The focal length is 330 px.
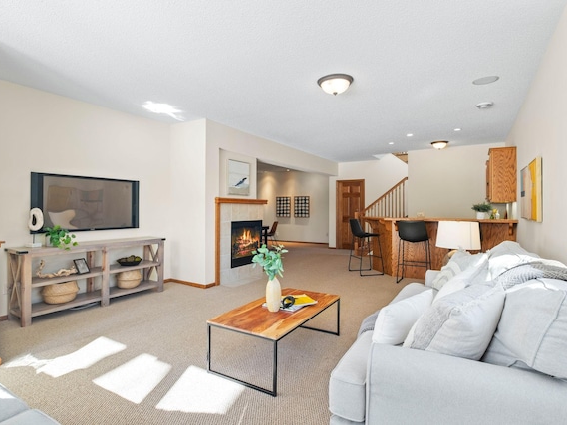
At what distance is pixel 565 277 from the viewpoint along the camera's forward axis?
1.43 m

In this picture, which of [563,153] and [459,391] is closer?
[459,391]

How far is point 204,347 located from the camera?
8.91 feet

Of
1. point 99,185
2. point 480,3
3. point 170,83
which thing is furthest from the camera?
point 99,185

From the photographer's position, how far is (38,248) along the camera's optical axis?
11.0 ft

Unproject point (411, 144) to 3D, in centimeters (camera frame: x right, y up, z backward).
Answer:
(252, 134, -668)

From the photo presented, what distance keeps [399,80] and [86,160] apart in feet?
12.4

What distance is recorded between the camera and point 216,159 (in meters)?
5.00

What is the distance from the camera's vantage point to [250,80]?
11.2 ft

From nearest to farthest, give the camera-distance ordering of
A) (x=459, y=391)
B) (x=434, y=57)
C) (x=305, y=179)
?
(x=459, y=391) → (x=434, y=57) → (x=305, y=179)

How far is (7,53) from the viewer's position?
9.10ft

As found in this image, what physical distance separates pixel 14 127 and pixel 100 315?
7.22 ft

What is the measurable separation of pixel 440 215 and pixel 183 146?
18.2 feet

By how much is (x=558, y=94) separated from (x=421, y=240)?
119 inches

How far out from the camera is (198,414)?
1847mm

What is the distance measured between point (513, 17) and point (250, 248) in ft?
14.6

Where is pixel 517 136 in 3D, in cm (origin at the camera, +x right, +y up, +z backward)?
(320, 104, -466)

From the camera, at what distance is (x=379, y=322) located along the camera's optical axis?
1584 mm

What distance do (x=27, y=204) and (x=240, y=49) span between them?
2.88 m

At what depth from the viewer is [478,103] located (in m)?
4.17

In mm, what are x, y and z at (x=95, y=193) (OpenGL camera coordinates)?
(-2413, 243, -4167)

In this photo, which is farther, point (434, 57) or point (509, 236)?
point (509, 236)

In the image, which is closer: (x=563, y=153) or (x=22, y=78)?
(x=563, y=153)
